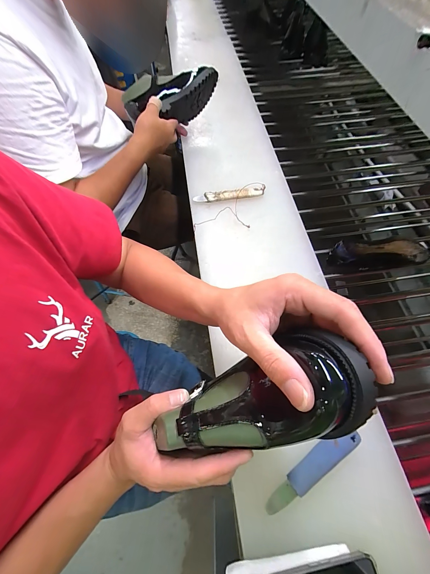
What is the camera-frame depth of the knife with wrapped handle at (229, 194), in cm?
54.8
